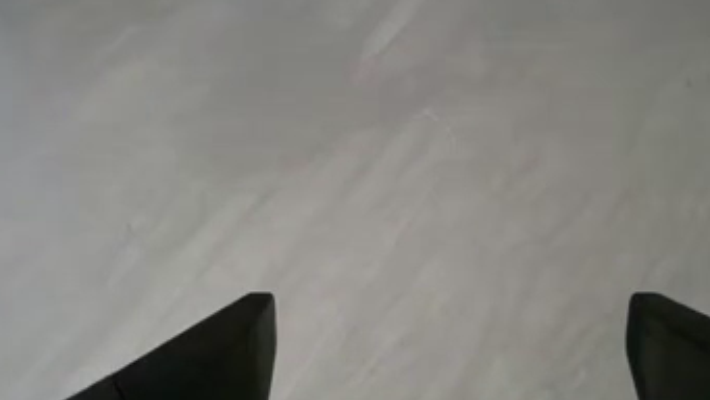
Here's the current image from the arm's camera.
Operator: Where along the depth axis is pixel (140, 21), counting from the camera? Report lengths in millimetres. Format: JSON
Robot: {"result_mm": 233}
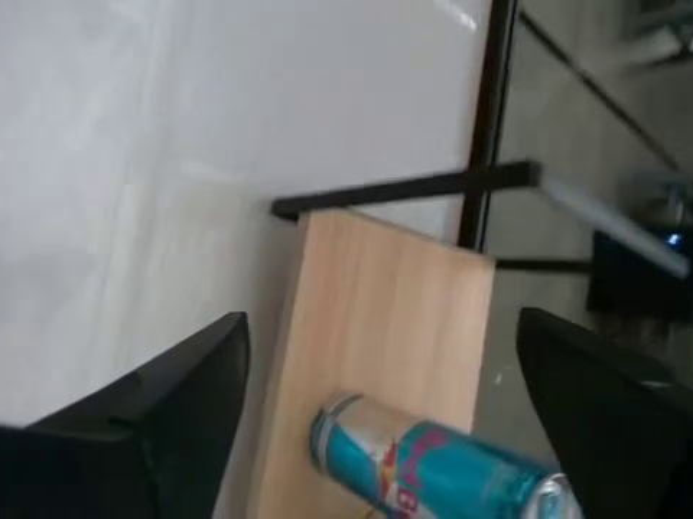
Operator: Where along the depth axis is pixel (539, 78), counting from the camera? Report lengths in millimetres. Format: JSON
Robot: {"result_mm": 2234}
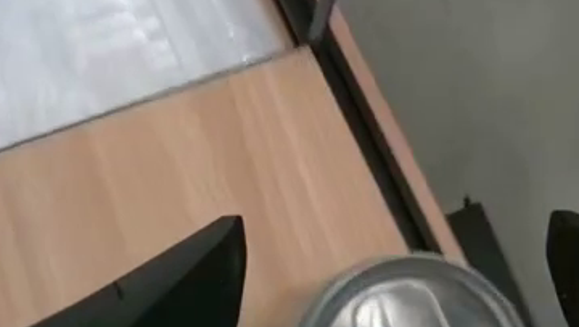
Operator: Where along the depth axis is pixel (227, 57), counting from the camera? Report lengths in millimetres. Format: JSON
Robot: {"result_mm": 322}
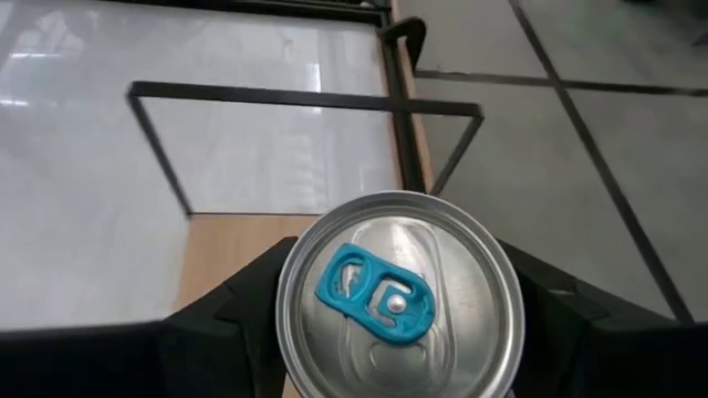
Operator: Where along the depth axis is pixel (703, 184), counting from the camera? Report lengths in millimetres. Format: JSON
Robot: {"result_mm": 1683}
